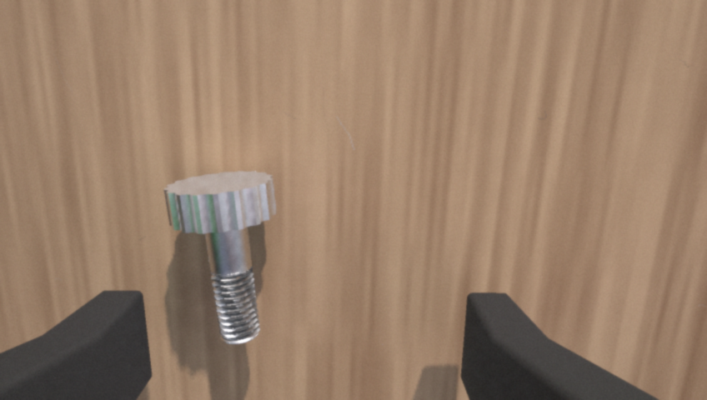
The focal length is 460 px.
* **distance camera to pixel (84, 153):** 117 millimeters.
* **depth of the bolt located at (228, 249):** 105 millimeters.
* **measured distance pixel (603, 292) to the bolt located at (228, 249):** 97 millimeters.
